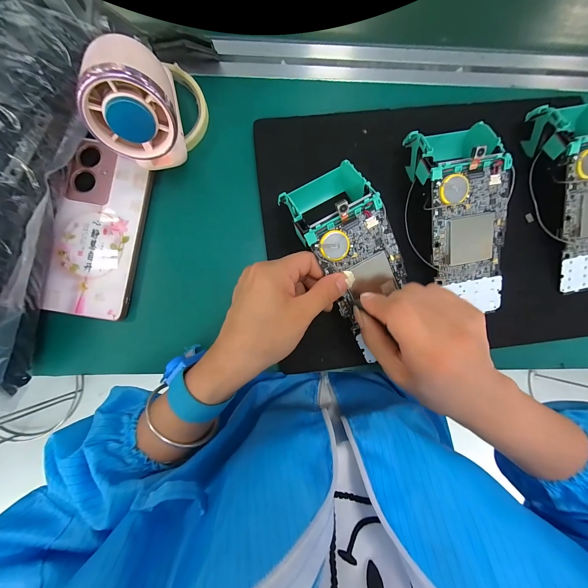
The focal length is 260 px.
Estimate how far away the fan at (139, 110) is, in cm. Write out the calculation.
Edges: (132, 37), (132, 158)
Actual size parallel to the image plane ≈ 9.6 cm
Size in pixels = 158 − 37 = 121 px
Depth = focal length × actual size ÷ size in pixels = 260 × 9.6 ÷ 121 = 20.6 cm
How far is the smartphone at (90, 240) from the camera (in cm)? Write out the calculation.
Edges: (108, 147), (75, 315)
Actual size parallel to the image plane ≈ 15.6 cm
Size in pixels = √((108 − 75)² + (315 − 147)²) = 171 px
Depth = focal length × actual size ÷ size in pixels = 260 × 15.6 ÷ 171 = 23.7 cm
